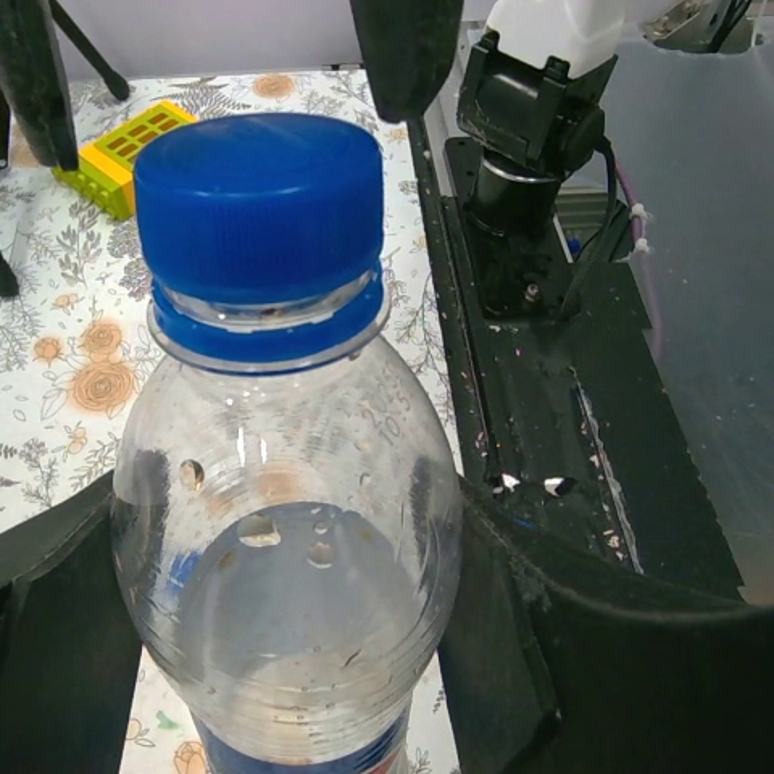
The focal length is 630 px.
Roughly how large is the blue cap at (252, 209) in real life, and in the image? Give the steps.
Physical span ≈ 2.8 cm
Opposite edges: (137, 217), (383, 201)
Span in pixels = √((383 − 137)² + (217 − 201)²) = 247 px
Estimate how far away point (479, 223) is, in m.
0.484
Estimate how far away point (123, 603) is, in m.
0.114
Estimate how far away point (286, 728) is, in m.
0.102
